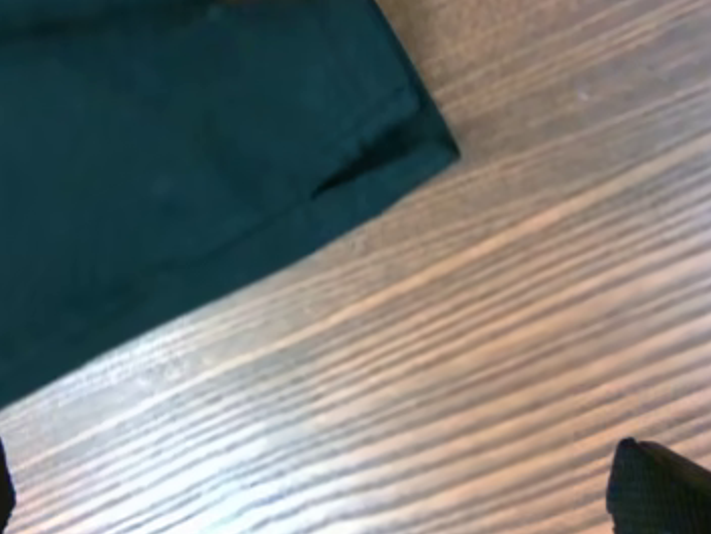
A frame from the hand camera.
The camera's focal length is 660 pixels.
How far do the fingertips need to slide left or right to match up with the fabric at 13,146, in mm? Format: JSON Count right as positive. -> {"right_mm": -105}
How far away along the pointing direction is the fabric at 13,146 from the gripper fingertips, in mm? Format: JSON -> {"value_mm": 148}
